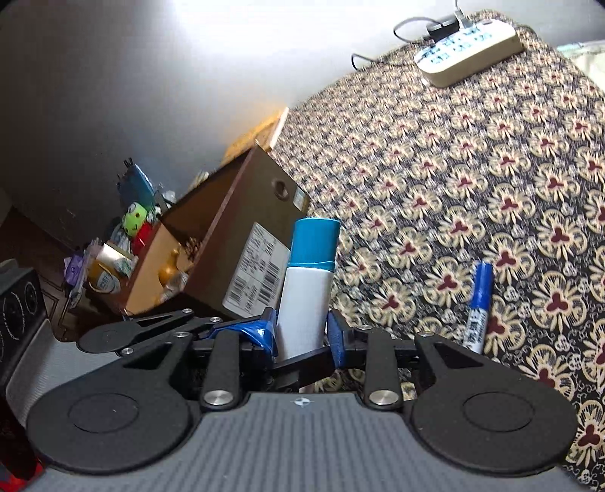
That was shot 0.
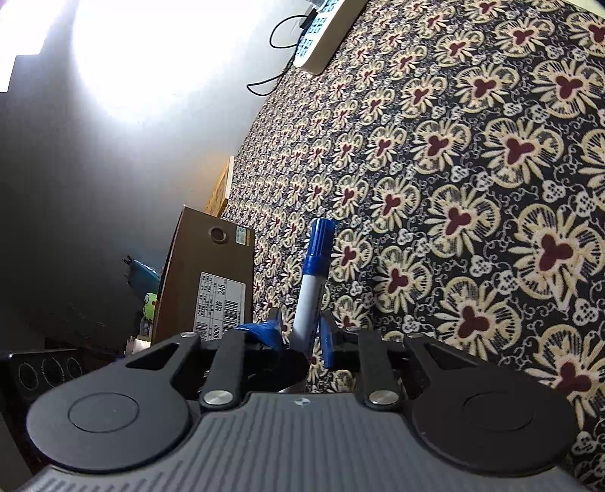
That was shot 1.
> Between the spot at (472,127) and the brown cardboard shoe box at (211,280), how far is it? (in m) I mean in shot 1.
0.308 metres
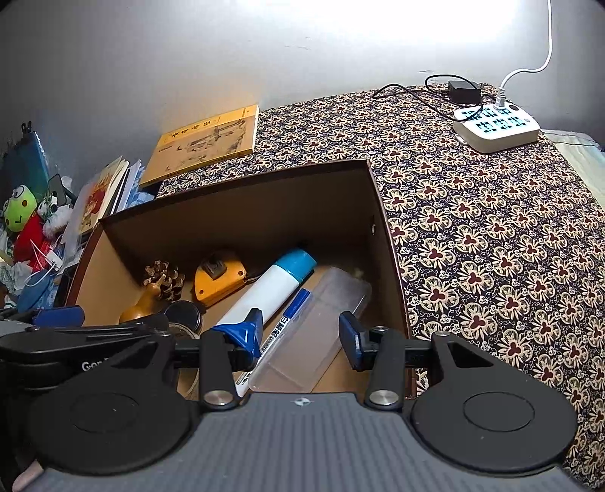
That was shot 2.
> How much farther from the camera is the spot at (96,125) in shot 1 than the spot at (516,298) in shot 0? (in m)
0.444 metres
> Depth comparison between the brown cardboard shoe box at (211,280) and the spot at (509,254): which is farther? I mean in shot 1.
The brown cardboard shoe box at (211,280)
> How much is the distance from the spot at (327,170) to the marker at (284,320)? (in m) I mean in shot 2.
0.148 metres
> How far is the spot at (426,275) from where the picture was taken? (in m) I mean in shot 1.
0.137 metres
